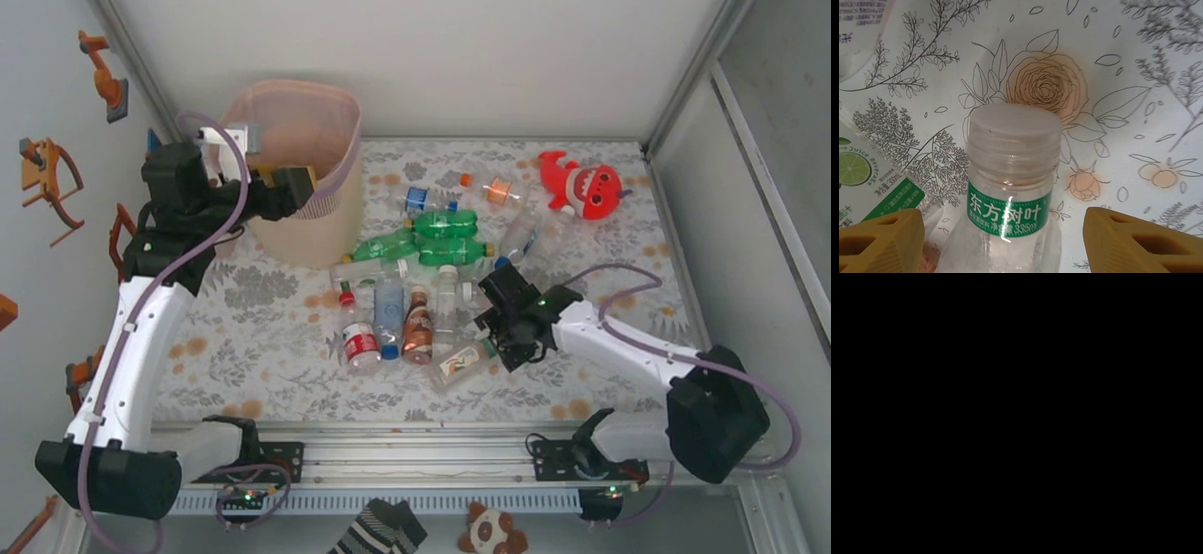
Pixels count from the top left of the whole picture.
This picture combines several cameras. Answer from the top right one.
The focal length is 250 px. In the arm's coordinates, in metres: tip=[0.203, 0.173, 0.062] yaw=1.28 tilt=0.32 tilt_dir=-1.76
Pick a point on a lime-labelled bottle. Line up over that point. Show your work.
Lime-labelled bottle: at (843, 176)
Going straight down, the gripper lands at: (1010, 205)
Error right in the picture ≈ -0.100 m
Error up in the picture ≈ -0.014 m, after correcting for the viewing angle (in raw pixels, the point is above the landing spot)
Picture right, in the arm's axes = (cos(yaw), sin(yaw)) = (cos(1.28), sin(1.28)) = (0.287, 0.958)
Picture up, in the arm's axes = (-sin(yaw), cos(yaw)) = (-0.958, 0.287)
Move = error right × picture right + error up × picture up = -0.100 × (0.287, 0.958) + (-0.014) × (-0.958, 0.287) = (-0.015, -0.100) m
Target = tip + move = (0.203, 0.173) + (-0.015, -0.100) = (0.188, 0.073) m
Length of the move = √((-0.015)² + (-0.100)²) = 0.101 m
Lined up before the move (within 0.02 m)? 0.101 ≥ 0.02, so no
